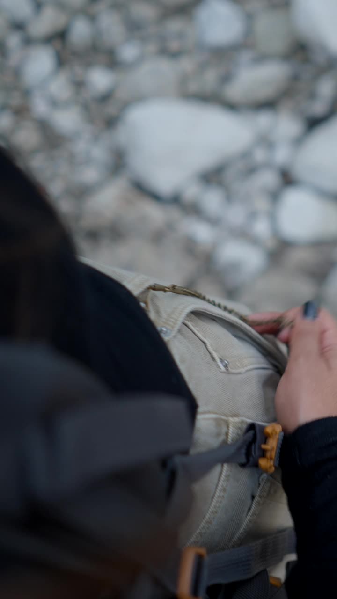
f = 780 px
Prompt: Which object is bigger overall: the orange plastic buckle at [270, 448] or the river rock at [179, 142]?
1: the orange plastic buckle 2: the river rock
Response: 2: the river rock

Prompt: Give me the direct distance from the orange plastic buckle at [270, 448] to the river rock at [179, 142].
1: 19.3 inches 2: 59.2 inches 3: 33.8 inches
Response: 3: 33.8 inches

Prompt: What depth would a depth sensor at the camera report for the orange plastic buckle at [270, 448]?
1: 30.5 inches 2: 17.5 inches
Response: 1: 30.5 inches

